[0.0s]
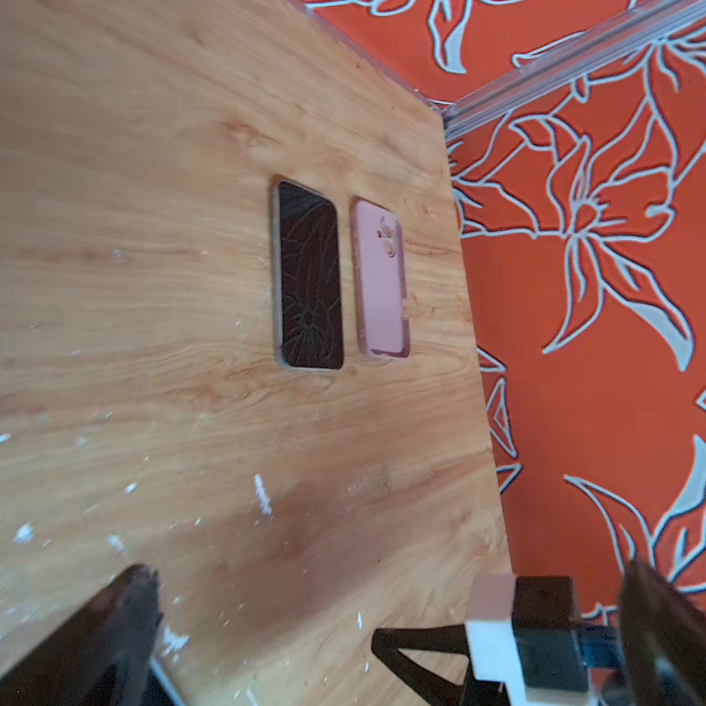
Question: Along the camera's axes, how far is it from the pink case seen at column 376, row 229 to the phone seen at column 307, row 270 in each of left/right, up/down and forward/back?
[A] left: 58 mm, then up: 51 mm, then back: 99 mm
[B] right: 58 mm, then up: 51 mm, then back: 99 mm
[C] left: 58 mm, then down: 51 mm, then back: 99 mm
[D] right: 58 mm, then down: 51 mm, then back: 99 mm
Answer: C

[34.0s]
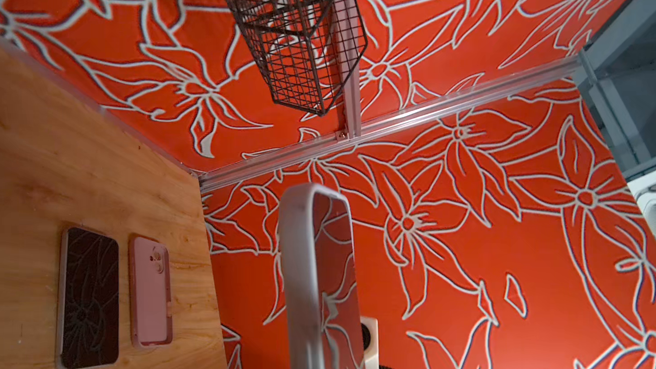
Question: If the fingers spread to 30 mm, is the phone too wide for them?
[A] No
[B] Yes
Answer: B

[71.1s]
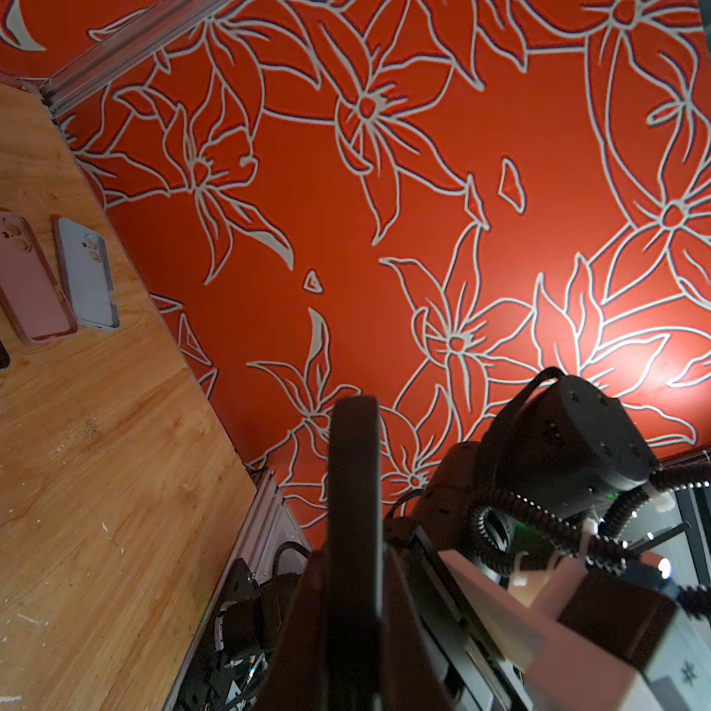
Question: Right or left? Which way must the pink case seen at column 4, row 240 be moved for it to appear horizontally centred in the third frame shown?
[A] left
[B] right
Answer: B

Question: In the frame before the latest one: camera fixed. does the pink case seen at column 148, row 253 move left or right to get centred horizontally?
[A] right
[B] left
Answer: A

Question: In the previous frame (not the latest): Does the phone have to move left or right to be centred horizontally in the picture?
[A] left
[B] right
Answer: B

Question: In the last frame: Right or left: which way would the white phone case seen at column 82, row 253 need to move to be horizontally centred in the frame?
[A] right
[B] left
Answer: A

